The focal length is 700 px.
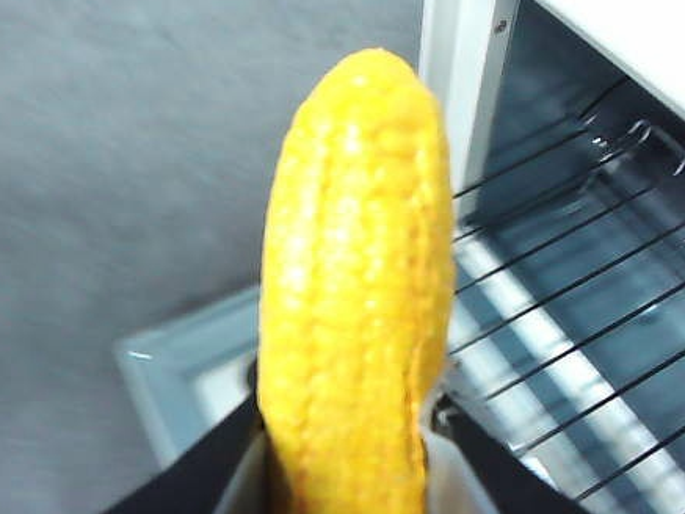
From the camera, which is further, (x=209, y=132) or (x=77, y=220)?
(x=209, y=132)

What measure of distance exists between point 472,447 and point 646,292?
292 mm

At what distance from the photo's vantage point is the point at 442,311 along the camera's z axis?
0.383 ft

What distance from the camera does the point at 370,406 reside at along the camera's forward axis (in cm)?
11.0

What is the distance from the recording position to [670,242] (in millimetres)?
374

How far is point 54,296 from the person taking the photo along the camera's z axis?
0.393 meters

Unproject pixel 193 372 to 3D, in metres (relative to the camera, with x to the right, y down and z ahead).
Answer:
(-0.067, 0.052, 0.318)

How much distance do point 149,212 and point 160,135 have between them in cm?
6.6

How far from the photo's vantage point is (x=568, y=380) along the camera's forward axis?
1.104ft

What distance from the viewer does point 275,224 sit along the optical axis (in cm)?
11.7

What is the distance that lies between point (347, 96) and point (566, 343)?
0.262m

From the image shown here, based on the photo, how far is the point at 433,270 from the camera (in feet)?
0.375

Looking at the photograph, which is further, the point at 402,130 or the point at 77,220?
the point at 77,220

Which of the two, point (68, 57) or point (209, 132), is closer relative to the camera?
point (209, 132)

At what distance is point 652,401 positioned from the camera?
0.330m

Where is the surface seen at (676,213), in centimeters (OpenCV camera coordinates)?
(17.7, -2.3, 37.6)

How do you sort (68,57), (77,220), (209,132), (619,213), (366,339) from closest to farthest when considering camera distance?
(366,339), (619,213), (77,220), (209,132), (68,57)

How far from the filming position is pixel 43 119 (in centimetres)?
47.8

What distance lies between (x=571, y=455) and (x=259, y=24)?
386 mm

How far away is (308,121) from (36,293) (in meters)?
0.323

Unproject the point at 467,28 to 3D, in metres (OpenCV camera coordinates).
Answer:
(0.049, -0.088, 0.276)

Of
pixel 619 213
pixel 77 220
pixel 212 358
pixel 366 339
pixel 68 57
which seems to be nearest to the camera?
pixel 366 339

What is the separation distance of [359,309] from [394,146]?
0.087 feet
